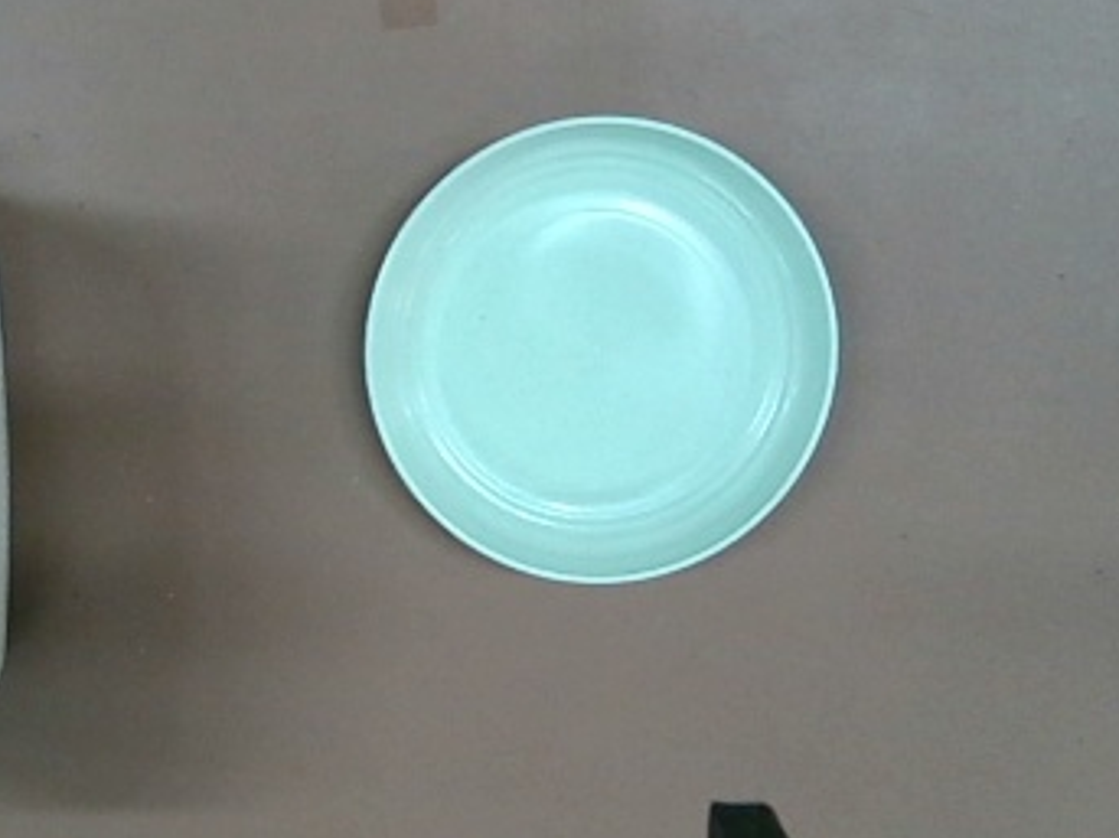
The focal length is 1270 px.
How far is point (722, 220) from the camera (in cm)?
53.6
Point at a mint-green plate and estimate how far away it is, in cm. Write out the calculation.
Position in the image: (601, 321)
Opposite edges: (367, 350), (836, 350)
Span in the image = 836 − 367 = 469 px
Real span ≈ 20.0 cm
Depth = focal length × real span / span in the image = 1270 × 20.0 / 469 = 54.2 cm
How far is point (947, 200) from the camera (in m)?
0.547
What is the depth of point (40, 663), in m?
0.579
